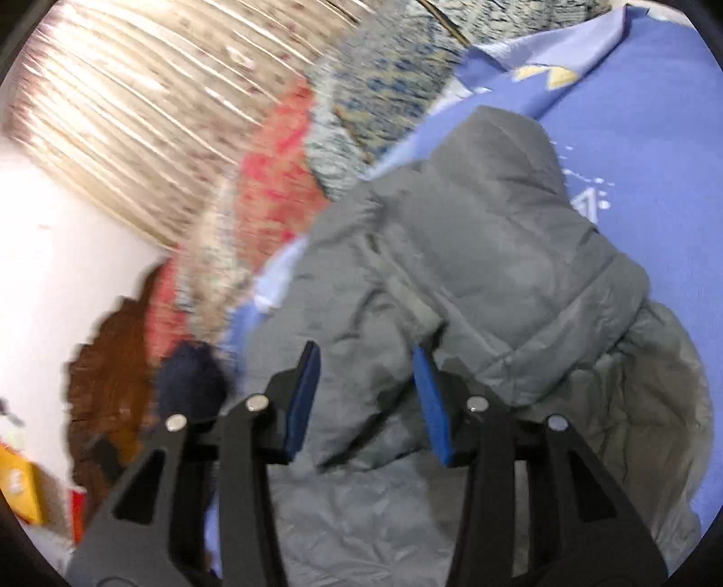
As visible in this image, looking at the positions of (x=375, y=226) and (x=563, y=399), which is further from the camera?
(x=375, y=226)

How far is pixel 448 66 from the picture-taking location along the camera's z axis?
275 mm

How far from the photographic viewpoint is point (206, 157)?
102.0 cm

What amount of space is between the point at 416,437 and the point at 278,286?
37.9 centimetres

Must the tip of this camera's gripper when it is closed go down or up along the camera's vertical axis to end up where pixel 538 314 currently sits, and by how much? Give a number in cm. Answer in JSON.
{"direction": "up", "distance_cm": 2.2}

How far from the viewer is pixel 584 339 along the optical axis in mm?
104

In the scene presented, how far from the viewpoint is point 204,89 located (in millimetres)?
781

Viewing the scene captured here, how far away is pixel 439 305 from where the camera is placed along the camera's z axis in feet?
0.586

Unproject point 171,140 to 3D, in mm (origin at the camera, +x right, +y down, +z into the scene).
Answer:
(-882, -666, 914)

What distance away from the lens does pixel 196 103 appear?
0.819 metres

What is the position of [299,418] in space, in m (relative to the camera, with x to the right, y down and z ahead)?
(-0.021, 0.043, 0.082)

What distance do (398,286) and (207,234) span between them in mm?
632

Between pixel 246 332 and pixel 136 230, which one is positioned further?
pixel 136 230

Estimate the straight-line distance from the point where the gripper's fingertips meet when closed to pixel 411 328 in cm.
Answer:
6.8

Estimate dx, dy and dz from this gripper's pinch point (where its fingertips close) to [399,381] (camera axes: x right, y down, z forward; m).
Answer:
(0.023, 0.028, 0.050)

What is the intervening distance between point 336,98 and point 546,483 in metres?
0.477

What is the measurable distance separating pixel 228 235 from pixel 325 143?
0.338 metres

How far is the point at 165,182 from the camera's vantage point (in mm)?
1066

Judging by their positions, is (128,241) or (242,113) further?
(128,241)

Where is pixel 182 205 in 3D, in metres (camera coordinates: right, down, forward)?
(-0.950, -0.422, 1.186)

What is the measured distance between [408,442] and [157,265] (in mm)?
1648

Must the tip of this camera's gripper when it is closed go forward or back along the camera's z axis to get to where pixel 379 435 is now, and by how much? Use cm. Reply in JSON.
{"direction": "forward", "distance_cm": 3.7}

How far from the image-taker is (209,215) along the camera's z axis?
642mm

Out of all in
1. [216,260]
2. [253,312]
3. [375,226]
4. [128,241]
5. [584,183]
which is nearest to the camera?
[584,183]

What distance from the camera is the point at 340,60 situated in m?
0.383

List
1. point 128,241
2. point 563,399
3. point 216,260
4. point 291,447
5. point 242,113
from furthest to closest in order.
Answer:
1. point 128,241
2. point 242,113
3. point 216,260
4. point 563,399
5. point 291,447

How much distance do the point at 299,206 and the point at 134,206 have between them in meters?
1.381
